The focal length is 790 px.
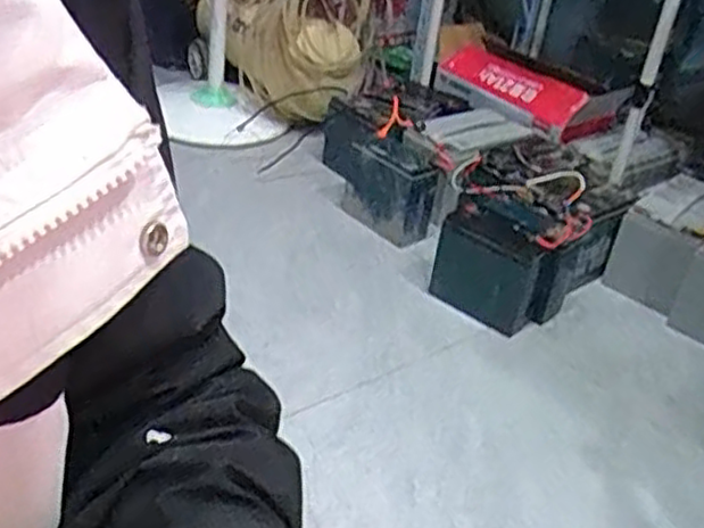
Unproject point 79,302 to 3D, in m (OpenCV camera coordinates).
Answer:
(-0.082, 0.011, 0.237)

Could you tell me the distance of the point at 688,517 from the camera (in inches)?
41.79

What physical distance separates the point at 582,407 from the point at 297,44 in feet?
3.53

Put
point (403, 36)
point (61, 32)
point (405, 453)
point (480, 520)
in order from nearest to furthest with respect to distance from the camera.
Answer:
point (61, 32), point (480, 520), point (405, 453), point (403, 36)

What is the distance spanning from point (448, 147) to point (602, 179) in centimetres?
31.5

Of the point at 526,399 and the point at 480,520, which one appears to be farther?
the point at 526,399

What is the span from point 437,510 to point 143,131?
0.93 meters

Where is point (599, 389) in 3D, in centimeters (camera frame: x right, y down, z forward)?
(41.2, 20.9, 131.0)

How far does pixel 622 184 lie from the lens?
1572 mm

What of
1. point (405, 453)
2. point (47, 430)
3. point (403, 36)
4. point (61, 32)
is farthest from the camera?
point (403, 36)

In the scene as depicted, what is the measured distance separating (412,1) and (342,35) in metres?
0.28

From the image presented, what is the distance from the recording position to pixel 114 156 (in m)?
0.23

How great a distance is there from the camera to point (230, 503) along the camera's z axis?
1.002 feet

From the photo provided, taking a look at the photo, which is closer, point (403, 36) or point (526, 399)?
point (526, 399)

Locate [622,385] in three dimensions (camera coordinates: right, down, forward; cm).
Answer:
(45.1, 20.2, 131.4)

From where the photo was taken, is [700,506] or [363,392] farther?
[363,392]

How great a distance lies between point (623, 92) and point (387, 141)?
1.700ft

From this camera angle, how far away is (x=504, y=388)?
122.9 centimetres

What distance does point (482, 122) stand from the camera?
169.6 centimetres

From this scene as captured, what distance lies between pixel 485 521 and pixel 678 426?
40.6 cm

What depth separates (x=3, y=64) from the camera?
0.686 ft

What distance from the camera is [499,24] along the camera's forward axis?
2200 mm

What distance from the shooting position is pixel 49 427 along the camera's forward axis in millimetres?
283
